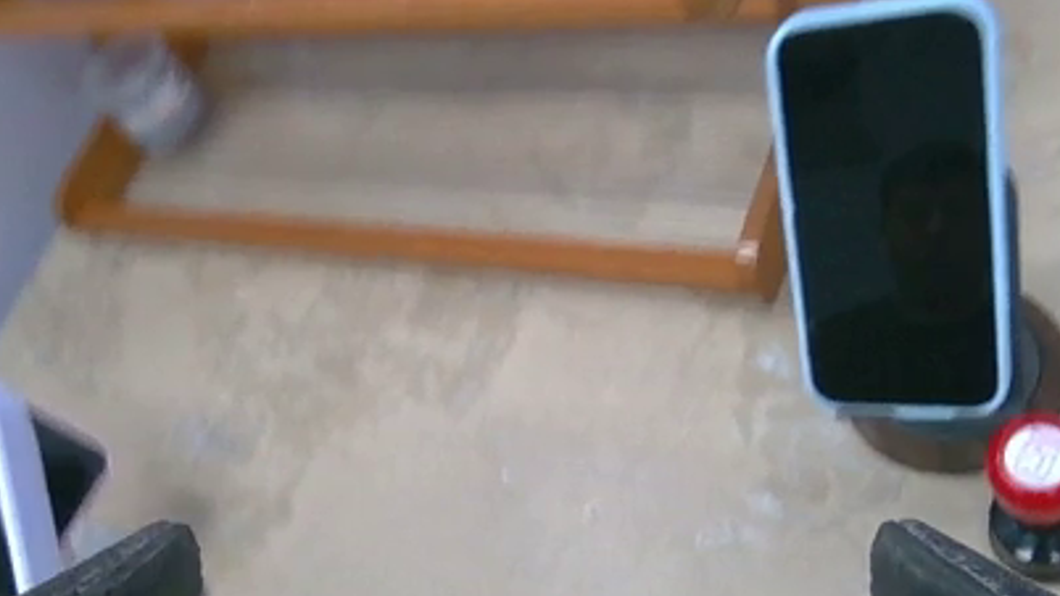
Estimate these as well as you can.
Prompt: Would sliding the red knob at pixel 1040,449 rightward in the image start closing the horizontal gap to the phone at pixel 876,64?
Response: no

Prompt: If the image centre were the origin and the x-axis pointed left, would the red knob at pixel 1040,449's x value be negative or positive?
Response: negative

Prompt: Would someone be mistaken to describe the phone at pixel 876,64 as smaller than the red knob at pixel 1040,449?
Response: yes

Prompt: If a robot planned a grasp for the phone at pixel 876,64 assuming it was the size of the red knob at pixel 1040,449, would it underestimate or overestimate the object's width?
Response: underestimate

